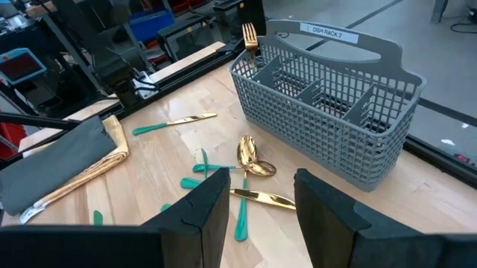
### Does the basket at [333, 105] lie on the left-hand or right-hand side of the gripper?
Right

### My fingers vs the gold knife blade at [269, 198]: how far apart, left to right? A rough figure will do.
Right: 39 mm

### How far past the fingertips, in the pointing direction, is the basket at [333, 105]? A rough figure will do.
Roughly 340 mm

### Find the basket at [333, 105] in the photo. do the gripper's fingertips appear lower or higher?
Lower

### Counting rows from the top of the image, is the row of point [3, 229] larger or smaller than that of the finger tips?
Larger

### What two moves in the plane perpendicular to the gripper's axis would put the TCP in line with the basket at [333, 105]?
Right: 161 mm / down: 49 mm

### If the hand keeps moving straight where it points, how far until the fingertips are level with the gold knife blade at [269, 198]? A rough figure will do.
Roughly 249 mm

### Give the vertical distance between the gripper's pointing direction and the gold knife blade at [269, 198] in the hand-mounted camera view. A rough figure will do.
Down: 188 mm

